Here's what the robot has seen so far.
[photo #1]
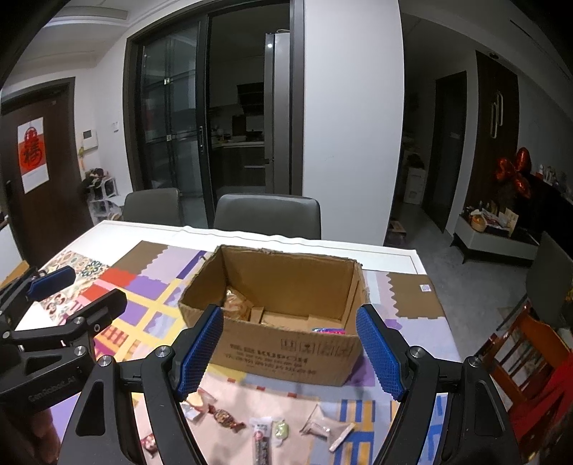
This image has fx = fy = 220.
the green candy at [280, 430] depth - 22.8 cm.
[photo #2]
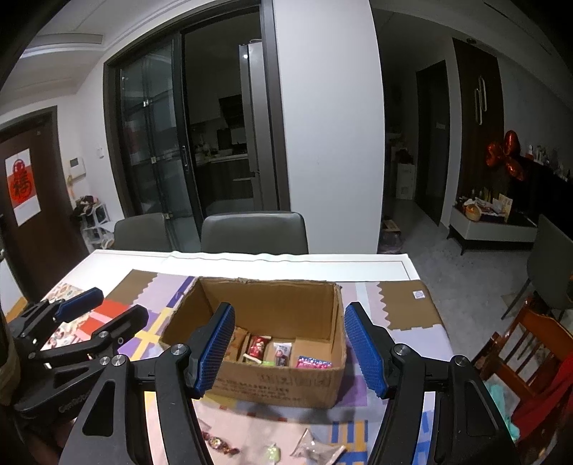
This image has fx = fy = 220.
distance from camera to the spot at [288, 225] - 70.0 cm.
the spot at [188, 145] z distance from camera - 135.5 cm.
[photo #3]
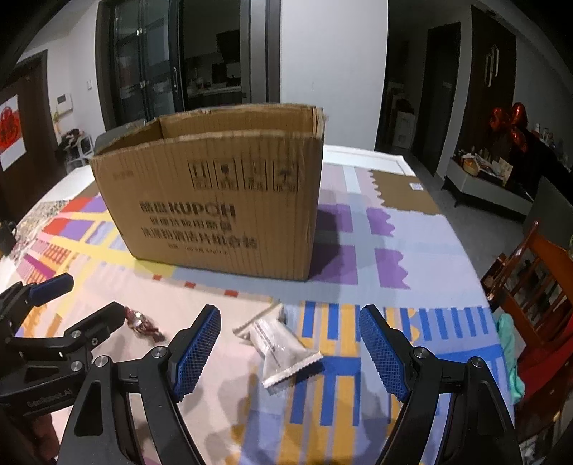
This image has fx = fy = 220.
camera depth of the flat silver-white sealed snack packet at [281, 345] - 15.3 cm.
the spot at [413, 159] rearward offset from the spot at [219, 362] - 239.8 cm.
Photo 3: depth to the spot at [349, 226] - 29.8 cm.
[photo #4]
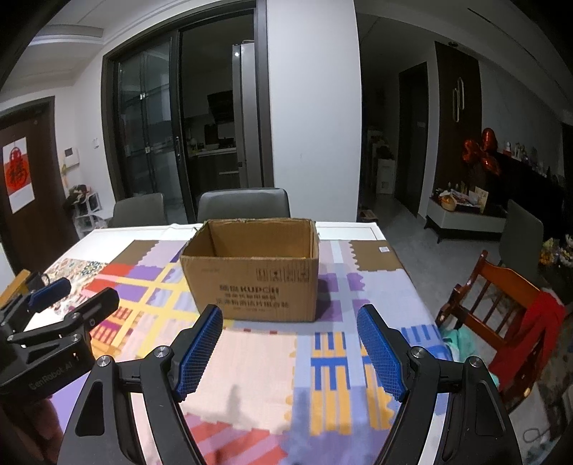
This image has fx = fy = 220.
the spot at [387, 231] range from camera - 224.8 cm.
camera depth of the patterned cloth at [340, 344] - 35.6 cm.
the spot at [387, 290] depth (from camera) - 46.3 cm.
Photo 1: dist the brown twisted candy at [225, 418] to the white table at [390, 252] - 60.6 cm.
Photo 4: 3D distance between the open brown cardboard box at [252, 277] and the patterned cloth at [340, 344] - 19.2 cm.
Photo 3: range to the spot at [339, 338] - 18.4 cm.
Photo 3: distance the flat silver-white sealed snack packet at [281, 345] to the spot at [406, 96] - 384.1 cm.
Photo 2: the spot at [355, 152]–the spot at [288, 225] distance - 78.1 cm.
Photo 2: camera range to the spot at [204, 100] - 282.6 cm.
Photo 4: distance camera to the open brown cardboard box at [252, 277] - 34.5 cm.
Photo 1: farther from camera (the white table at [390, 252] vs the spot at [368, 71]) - The spot at [368, 71].
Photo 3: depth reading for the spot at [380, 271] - 24.0 cm.
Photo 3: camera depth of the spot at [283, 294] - 22.0 cm.
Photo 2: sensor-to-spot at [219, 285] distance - 35.1 cm.
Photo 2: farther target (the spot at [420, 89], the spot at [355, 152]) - The spot at [420, 89].
